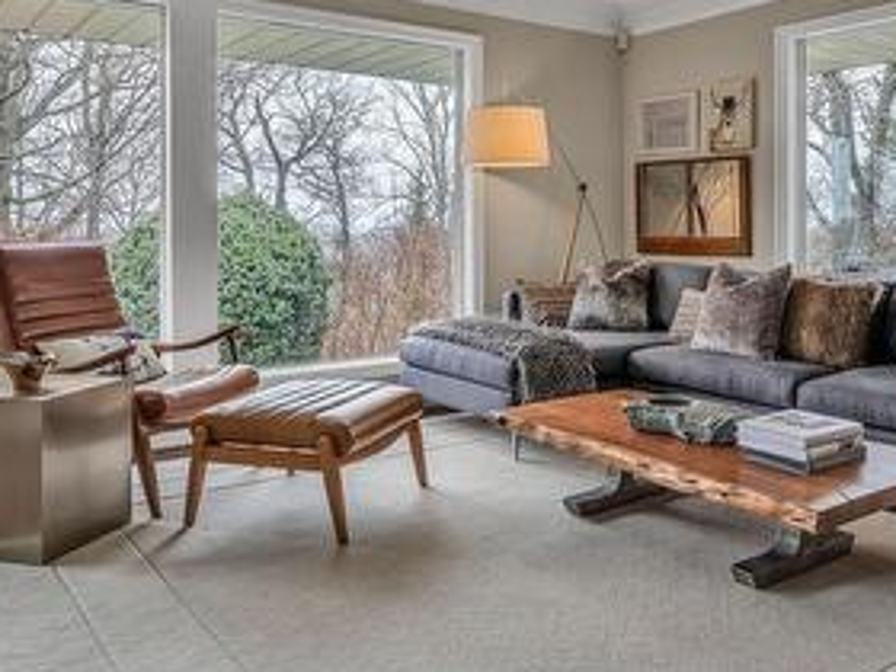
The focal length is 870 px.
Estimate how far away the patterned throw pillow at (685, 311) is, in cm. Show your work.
Opposite edges: (694, 288), (679, 341)
Actual span ≈ 28.6 cm
Span in pixels = √((694 − 679)² + (341 − 288)²) = 55 px
Distance = focal length × actual span ÷ span in pixels = 870 × 28.6 ÷ 55 = 452.4 cm
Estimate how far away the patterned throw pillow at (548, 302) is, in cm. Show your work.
Opposite edges: (514, 294), (575, 294)
Actual span ≈ 33.6 cm
Span in pixels = 575 − 514 = 61 px
Distance = focal length × actual span ÷ span in pixels = 870 × 33.6 ÷ 61 = 479.2 cm
